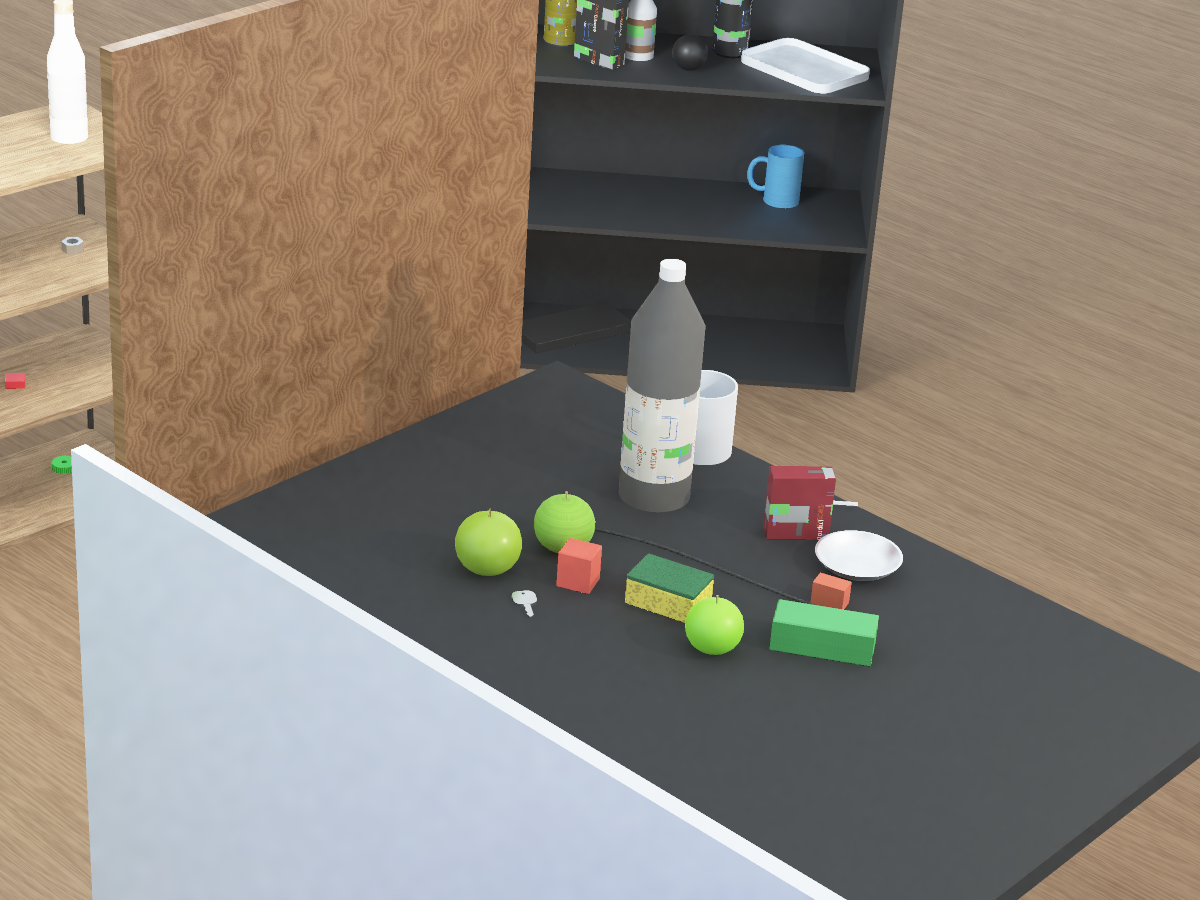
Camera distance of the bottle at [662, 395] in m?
2.99
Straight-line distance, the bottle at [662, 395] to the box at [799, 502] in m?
0.21
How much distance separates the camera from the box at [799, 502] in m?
3.01
